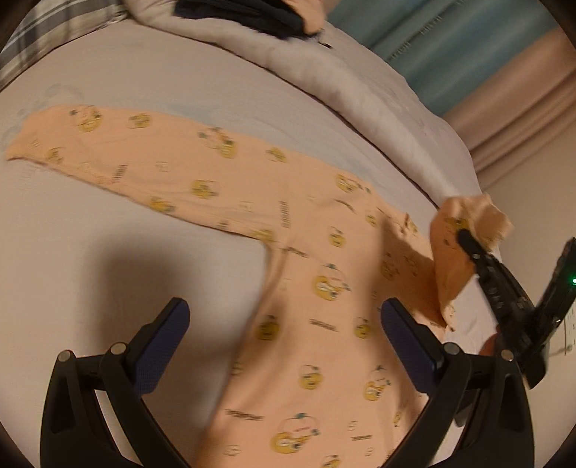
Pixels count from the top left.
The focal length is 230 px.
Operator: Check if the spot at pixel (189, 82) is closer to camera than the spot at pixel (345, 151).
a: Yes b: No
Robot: a
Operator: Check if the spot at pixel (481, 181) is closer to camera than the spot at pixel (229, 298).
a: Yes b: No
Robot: b
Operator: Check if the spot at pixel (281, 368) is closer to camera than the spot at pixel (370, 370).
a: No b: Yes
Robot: b
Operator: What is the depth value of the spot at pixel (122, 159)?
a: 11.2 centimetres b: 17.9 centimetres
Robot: b
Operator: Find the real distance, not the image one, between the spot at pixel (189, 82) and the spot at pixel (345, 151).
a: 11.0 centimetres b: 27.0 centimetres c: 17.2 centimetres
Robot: b
